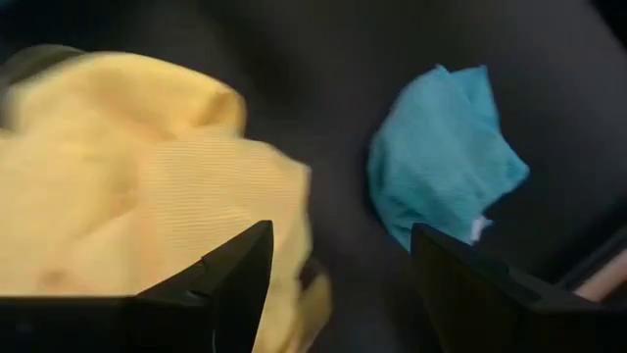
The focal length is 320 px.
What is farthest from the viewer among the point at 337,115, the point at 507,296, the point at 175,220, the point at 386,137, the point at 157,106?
the point at 337,115

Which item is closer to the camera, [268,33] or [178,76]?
[178,76]

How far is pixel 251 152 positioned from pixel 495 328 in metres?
0.154

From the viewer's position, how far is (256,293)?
8.3cm

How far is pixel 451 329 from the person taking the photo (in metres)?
0.081

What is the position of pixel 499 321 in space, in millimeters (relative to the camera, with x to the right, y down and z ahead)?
(38, 29, 64)

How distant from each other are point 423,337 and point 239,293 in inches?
11.61

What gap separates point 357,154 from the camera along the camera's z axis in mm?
328

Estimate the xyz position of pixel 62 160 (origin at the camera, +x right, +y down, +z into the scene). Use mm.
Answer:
(-152, -11, 188)

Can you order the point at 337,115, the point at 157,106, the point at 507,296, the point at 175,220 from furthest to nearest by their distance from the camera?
1. the point at 337,115
2. the point at 157,106
3. the point at 175,220
4. the point at 507,296

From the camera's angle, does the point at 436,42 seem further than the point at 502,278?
Yes

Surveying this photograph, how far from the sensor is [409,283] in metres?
0.312

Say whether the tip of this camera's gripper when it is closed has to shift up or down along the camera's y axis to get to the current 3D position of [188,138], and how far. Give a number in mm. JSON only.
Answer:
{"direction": "up", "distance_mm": 43}

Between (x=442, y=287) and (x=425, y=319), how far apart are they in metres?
0.259

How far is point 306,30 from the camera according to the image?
34.5 cm

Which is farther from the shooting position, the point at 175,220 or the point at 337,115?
the point at 337,115

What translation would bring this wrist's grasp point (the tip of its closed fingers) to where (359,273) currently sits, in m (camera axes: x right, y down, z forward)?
(0.033, 0.074, 0.202)

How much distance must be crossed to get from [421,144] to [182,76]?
208 mm

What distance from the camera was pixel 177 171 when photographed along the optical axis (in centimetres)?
18.0

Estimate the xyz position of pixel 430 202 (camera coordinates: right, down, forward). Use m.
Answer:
(0.098, 0.020, 0.268)

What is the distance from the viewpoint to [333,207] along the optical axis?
318 millimetres

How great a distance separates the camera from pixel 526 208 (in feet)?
1.087

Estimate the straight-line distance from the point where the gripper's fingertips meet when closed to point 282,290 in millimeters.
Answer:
104

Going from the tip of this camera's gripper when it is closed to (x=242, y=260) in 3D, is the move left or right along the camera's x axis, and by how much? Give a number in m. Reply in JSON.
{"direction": "left", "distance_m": 0.027}

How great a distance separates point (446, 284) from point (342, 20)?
335 millimetres

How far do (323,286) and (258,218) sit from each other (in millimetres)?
161

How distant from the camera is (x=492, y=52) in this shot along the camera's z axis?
35.6 cm
